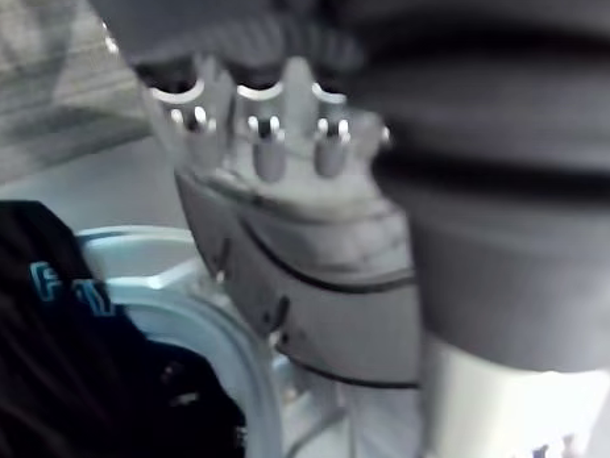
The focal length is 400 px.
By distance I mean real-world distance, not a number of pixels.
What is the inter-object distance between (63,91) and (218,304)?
0.398 meters

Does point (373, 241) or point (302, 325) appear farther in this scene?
point (302, 325)

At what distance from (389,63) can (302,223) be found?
211 millimetres

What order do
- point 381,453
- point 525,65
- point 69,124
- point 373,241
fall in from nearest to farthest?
1. point 525,65
2. point 373,241
3. point 381,453
4. point 69,124

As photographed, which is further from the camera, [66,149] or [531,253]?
[66,149]

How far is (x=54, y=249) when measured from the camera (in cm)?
38.6

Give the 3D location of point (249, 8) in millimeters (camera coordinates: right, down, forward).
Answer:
(-10, -37, 69)

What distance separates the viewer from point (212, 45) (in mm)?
81

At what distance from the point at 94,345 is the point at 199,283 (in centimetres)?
11.1

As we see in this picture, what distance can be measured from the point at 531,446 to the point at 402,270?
0.177 m

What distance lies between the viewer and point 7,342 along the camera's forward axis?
0.329 meters

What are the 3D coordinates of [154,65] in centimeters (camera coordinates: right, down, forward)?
(-3.9, -4.3, 10.5)

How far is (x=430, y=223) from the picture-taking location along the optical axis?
0.187 ft

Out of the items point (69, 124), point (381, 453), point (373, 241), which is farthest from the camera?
point (69, 124)

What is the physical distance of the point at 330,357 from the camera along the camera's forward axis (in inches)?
11.19

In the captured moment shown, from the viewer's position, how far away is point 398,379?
247 mm

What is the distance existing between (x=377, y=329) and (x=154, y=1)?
0.222m

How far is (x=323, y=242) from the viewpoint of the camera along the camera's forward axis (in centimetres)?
26.7

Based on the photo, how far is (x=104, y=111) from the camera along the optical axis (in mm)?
587

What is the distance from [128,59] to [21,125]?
0.566m

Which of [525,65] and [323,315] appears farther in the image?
[323,315]

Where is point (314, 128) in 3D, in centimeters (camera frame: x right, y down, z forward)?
(0.3, -3.9, 15.5)

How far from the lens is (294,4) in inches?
2.55
